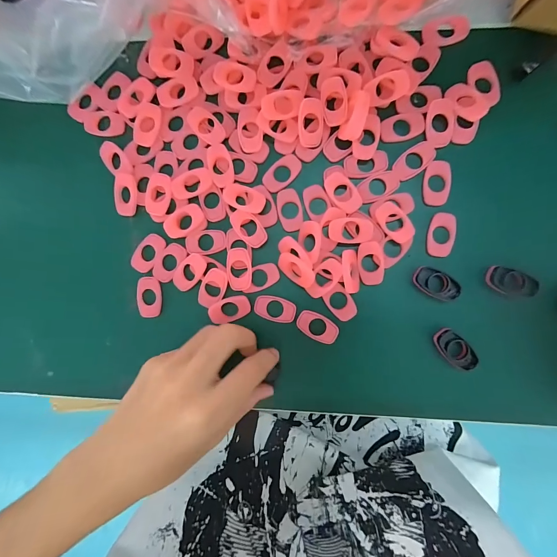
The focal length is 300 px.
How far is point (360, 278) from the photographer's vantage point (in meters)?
0.23

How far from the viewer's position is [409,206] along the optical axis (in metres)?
0.22

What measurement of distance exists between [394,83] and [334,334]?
0.614 feet

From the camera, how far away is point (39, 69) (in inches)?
8.70

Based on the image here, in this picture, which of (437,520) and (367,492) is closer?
(437,520)

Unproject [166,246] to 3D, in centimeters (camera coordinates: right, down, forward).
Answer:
(-9.0, -2.6, 24.2)

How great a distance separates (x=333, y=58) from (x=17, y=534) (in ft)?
1.24

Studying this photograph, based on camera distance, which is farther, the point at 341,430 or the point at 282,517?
the point at 341,430

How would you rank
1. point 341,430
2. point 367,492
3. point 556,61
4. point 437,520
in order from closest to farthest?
point 556,61 < point 437,520 < point 367,492 < point 341,430

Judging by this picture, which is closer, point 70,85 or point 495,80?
point 495,80

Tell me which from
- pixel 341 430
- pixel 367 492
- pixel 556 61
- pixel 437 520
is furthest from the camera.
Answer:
pixel 341 430

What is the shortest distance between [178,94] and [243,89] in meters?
0.05

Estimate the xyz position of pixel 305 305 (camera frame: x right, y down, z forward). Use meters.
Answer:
(0.021, 0.021, 0.232)

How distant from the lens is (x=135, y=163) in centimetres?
24.0

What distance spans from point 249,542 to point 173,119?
1.174 ft

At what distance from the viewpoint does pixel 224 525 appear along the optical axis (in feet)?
0.84

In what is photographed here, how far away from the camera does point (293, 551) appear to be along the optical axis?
256mm

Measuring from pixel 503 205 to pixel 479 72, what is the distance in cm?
10.3

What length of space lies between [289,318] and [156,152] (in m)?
0.17

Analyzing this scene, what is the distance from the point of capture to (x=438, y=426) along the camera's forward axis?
0.35m

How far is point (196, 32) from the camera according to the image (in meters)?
0.23

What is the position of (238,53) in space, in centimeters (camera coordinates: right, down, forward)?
(-3.0, -16.8, 22.4)

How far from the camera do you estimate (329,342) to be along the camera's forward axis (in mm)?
226
